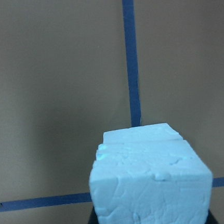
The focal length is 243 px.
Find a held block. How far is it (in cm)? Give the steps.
Location: (152, 187)
Endpoints: (89, 186), (211, 186)
Apparent size = 211 − 89 = 122 px
Physical size ≈ 6.3 cm
Distance = focal length × physical size ÷ apparent size = 243 × 6.3 ÷ 122 = 12.5 cm
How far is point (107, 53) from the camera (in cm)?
21.7
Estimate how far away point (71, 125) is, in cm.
23.2
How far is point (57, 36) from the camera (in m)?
0.211
